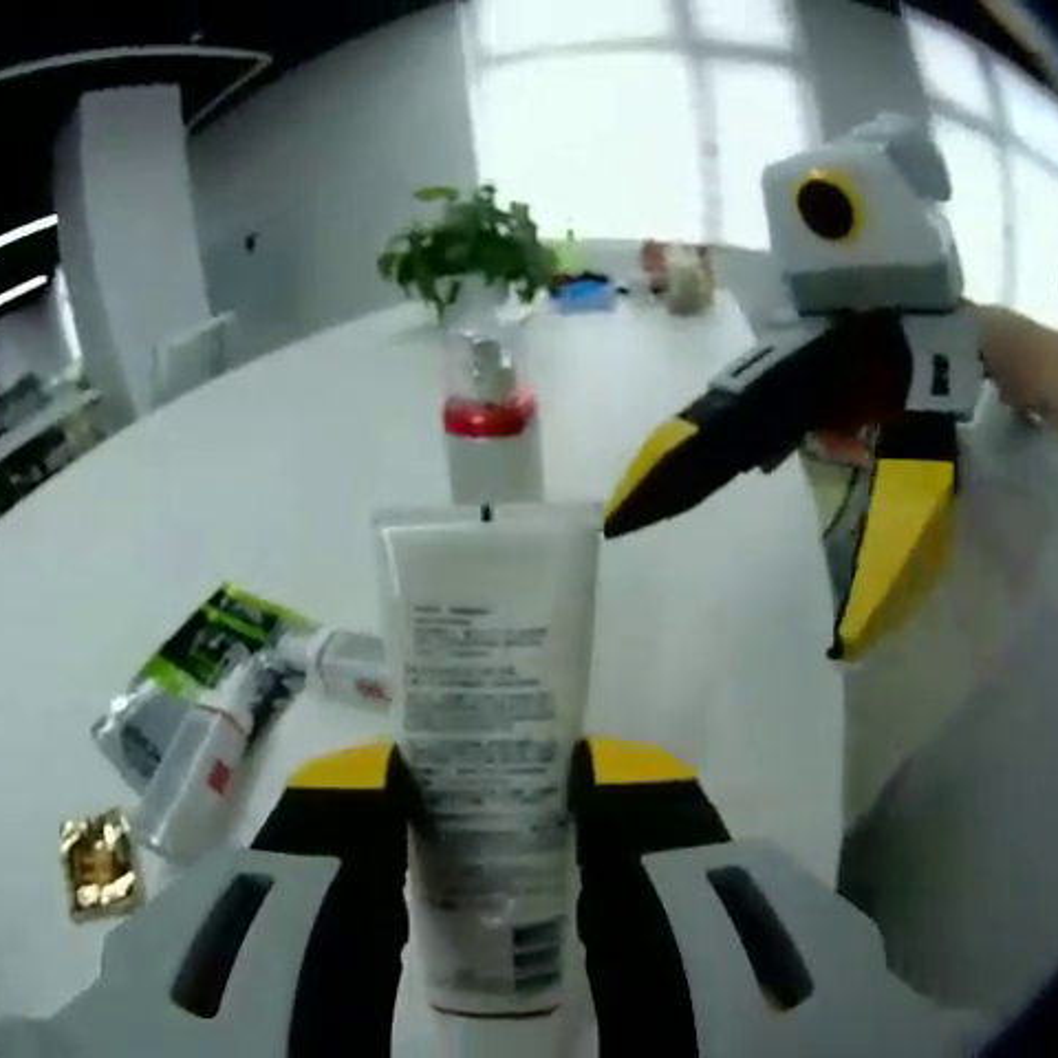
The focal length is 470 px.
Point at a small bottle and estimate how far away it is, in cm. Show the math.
Pixel: (492, 413)
Edges: (443, 423), (536, 417)
Size in the image = sqrt((536 - 443)^2 + (423 - 417)^2) = 93 px
Actual size: about 4.0 cm
Depth = focal length * actual size / size in the image = 470 * 4.0 / 93 = 20.2 cm
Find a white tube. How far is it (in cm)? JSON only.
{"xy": [488, 596], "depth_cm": 11.6}
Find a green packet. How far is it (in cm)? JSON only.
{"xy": [232, 627], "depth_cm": 27.9}
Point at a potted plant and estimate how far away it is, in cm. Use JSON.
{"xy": [483, 252], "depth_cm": 83.4}
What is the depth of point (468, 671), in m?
0.11
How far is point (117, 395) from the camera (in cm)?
204.2
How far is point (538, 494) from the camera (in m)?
0.23
